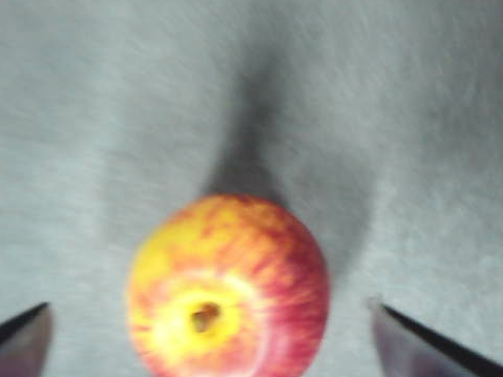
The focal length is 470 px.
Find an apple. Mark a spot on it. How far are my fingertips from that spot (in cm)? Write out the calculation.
Where the fingertips would meet: at (216, 314), depth ≈ 13.4 cm
Apple: at (228, 288), depth ≈ 14.4 cm
Ahead = object depth - fingertip depth = 14.4 - 13.4 = 1.0 cm
Right of the fingertips ≈ 0.3 cm
Down from the fingertips ≈ -0.6 cm
Distance = √(ahead² + right² + down²) = √(1.0² + 0.3² + (-0.6)²) = 1.2 cm
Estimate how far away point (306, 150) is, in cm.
20.4
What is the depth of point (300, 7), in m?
0.20
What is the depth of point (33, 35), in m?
0.22
